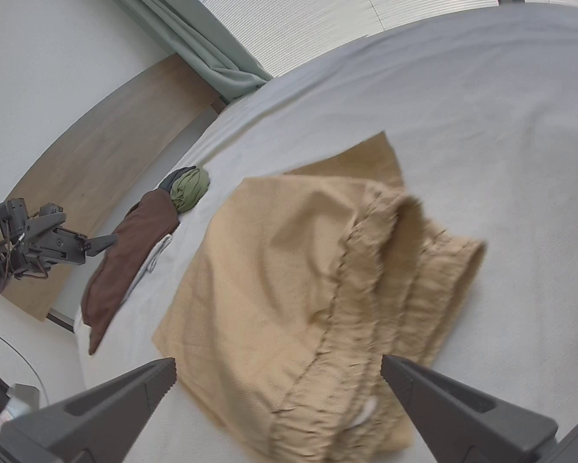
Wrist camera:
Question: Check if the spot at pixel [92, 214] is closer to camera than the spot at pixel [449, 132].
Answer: no

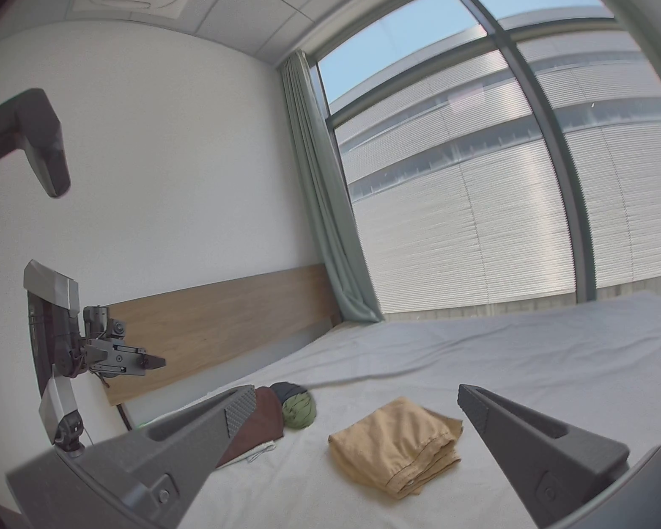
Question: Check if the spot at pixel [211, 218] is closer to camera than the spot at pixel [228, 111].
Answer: yes

